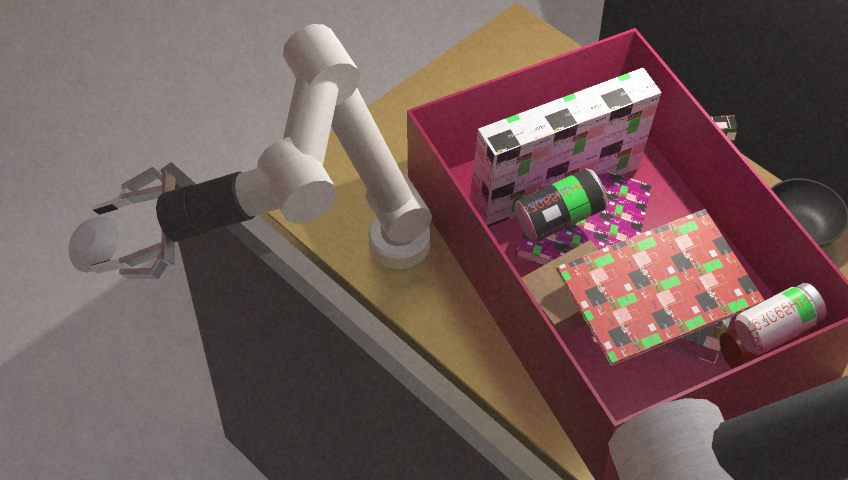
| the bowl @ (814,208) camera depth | 2.10 m |
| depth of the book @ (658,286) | 1.86 m |
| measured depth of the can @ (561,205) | 1.91 m |
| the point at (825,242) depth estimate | 2.01 m |
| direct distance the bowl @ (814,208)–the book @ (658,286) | 0.39 m |
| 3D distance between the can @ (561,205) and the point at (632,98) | 0.21 m |
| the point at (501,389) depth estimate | 1.91 m |
